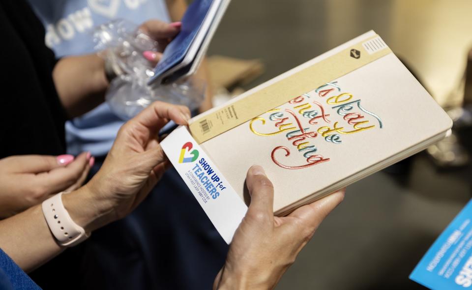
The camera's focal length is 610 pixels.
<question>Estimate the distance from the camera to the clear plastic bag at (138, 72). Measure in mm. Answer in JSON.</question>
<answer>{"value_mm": 627}</answer>
